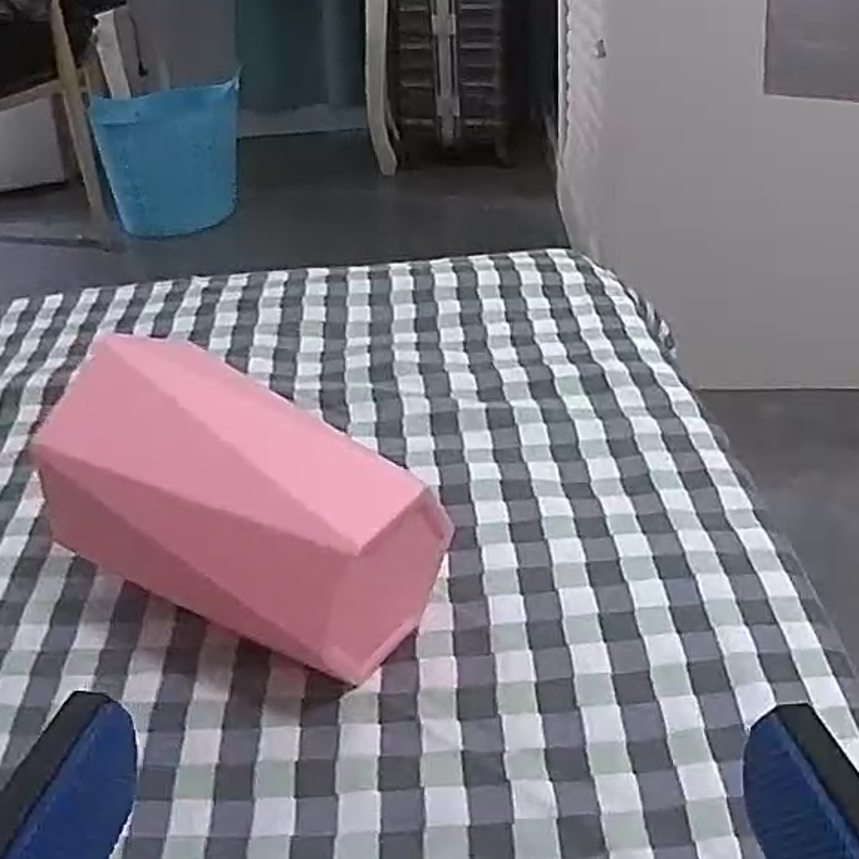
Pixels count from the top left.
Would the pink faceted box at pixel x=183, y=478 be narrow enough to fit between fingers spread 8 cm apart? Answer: Yep
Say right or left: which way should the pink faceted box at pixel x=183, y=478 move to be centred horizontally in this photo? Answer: Right
